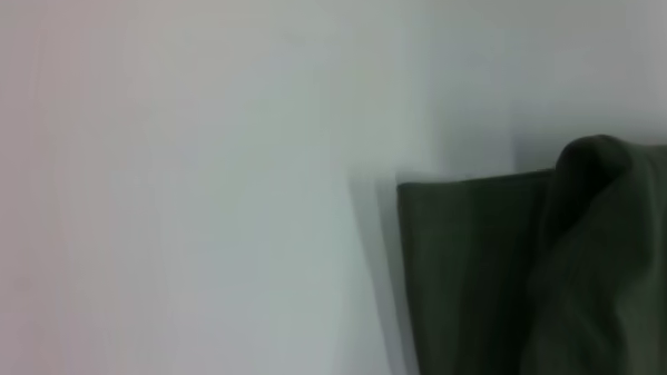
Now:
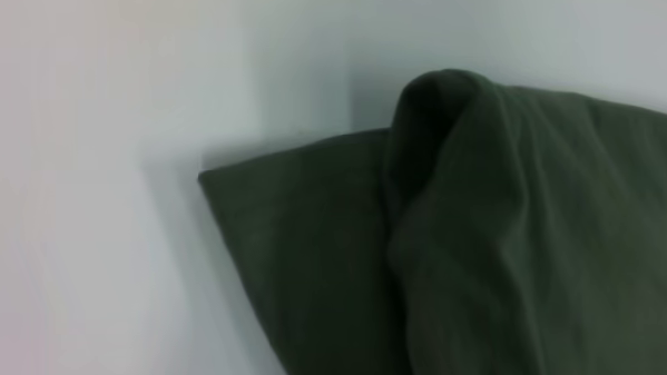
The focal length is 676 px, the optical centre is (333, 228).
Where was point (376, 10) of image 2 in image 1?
[535, 73]
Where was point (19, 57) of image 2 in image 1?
[263, 136]
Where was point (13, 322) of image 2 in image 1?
[264, 339]
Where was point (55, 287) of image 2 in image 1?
[291, 312]
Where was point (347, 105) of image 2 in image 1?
[512, 156]
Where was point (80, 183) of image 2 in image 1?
[307, 231]
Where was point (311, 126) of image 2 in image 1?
[481, 176]
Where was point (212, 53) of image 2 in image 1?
[400, 122]
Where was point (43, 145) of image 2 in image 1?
[281, 203]
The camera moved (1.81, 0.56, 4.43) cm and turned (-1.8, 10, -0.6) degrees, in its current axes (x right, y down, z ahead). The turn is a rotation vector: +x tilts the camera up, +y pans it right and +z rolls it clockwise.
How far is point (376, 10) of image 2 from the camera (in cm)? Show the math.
Same point in image 1: (535, 73)
Lens distortion: small
Without the rotation = (535, 73) rotated by (1.8, -10, 0.6) degrees = (414, 58)
Parallax in y = 58 − 10 = 48 px
Pixels from centre = 58 − 228 = -170 px
Depth = (focal length × move down − pixels from centre × move ahead) / parallax = (676 × 0.56 − (-170) × 4.43) / 48 = (378.56 − (-753.1)) / 48 = 1131.66 / 48 = 23.6 cm
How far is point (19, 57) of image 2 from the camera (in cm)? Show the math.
Same point in image 1: (263, 136)
Lens distortion: small
Without the rotation = (263, 136) rotated by (1.8, -10, 0.6) degrees = (141, 109)
Parallax in x = 141 − 19 = 122 px
Pixels from centre = 141 − 333 = -192 px
Depth = (focal length × move right − pixels from centre × move ahead) / parallax = (676 × 1.81 − (-192) × 4.43) / 122 = (1223.56 − (-850.56)) / 122 = 2074.12 / 122 = 17.0 cm
